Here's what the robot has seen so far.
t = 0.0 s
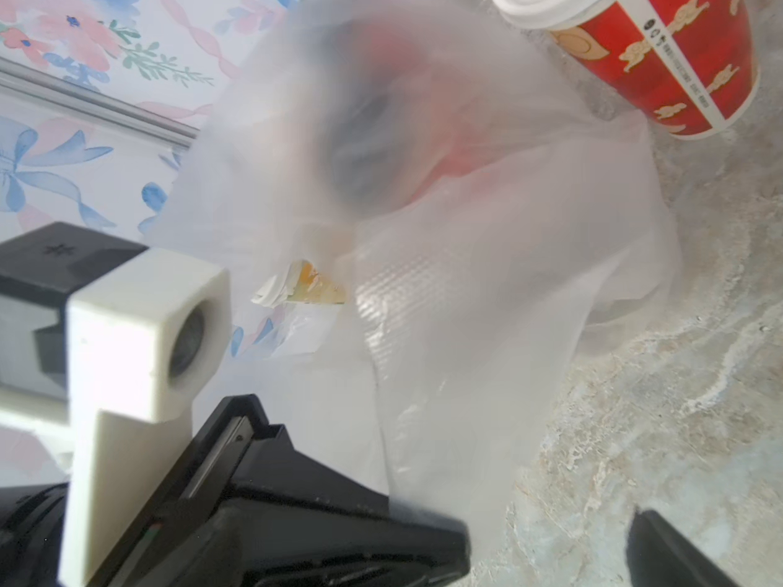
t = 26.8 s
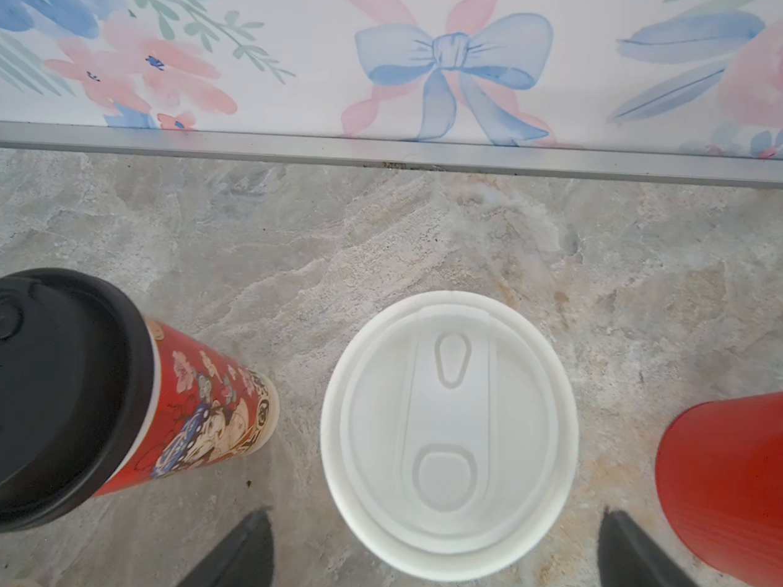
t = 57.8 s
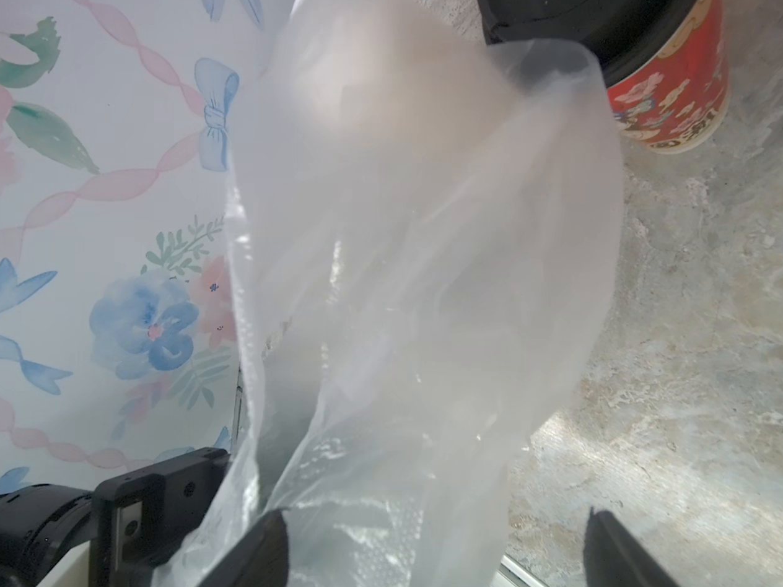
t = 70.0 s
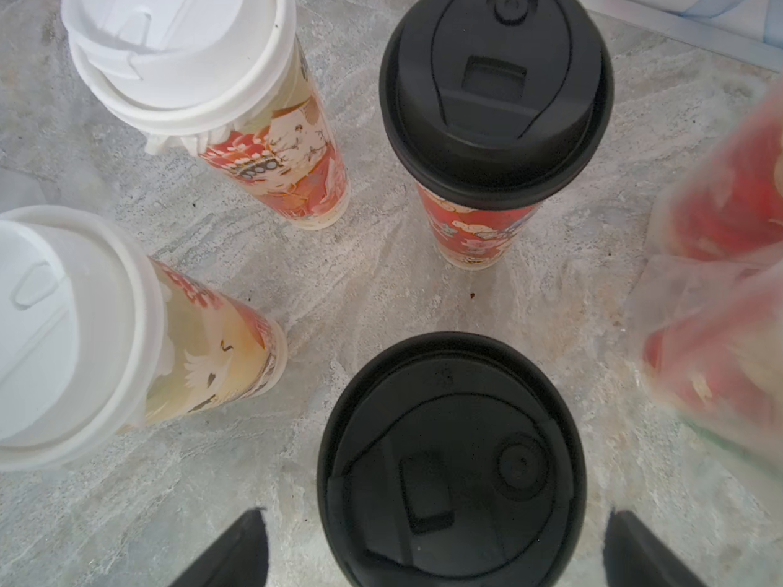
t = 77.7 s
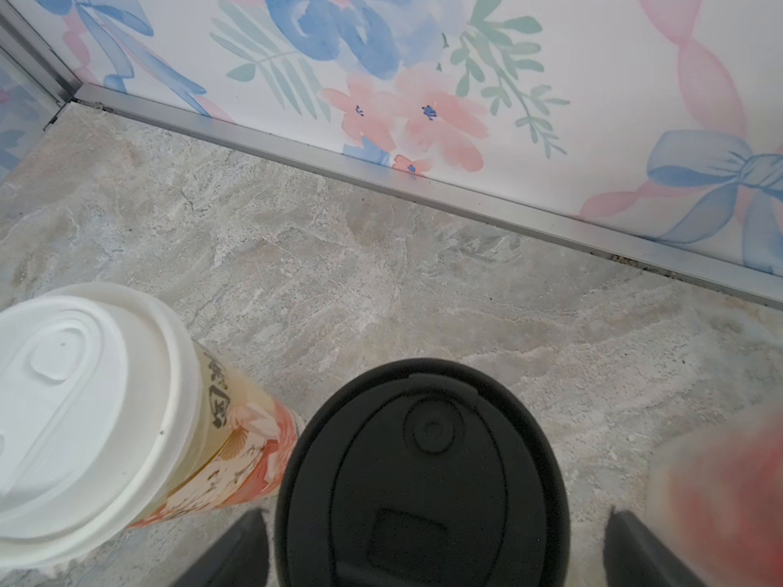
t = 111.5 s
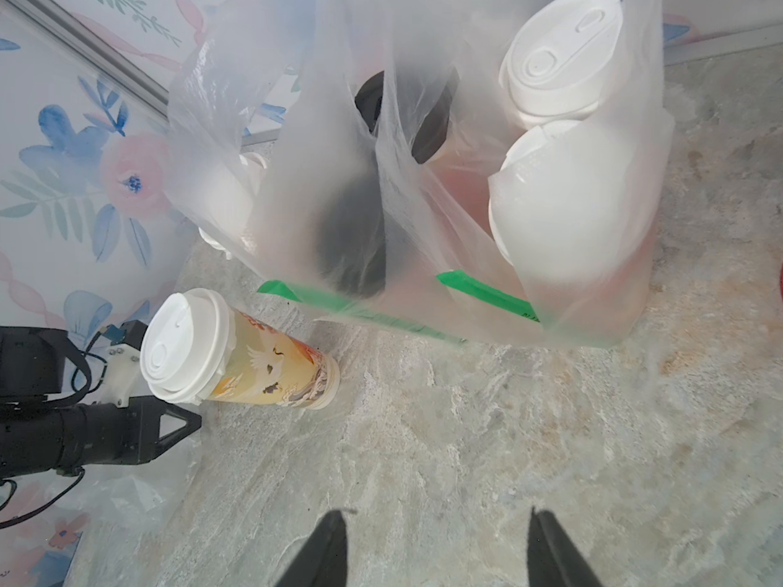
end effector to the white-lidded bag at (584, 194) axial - 105 mm
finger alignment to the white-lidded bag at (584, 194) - right 54 mm, up 47 mm
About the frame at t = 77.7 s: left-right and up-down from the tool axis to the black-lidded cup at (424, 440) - left 7 mm, up 0 mm
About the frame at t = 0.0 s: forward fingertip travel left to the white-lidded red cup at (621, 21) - 142 mm
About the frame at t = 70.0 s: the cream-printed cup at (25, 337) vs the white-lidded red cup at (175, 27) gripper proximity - the cream-printed cup
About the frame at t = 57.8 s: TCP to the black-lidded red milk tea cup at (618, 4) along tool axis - 105 mm
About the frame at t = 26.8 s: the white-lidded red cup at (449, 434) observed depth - 133 mm
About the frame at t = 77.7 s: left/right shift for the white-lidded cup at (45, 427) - left 125 mm
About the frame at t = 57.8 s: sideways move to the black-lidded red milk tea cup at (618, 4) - right 57 mm
